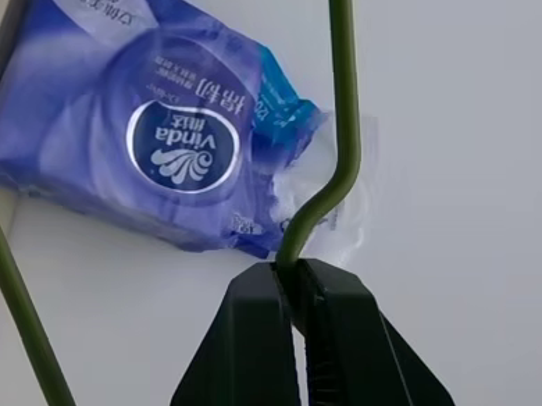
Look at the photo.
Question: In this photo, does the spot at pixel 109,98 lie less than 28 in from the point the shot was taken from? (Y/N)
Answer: Y

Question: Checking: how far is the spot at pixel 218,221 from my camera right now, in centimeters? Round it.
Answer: 60 cm

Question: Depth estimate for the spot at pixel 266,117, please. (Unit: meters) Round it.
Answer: 0.68 m

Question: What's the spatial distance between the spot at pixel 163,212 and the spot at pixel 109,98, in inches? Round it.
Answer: 5 in

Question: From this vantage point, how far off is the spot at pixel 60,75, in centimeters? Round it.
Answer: 50 cm

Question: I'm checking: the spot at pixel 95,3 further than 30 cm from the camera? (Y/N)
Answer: Y

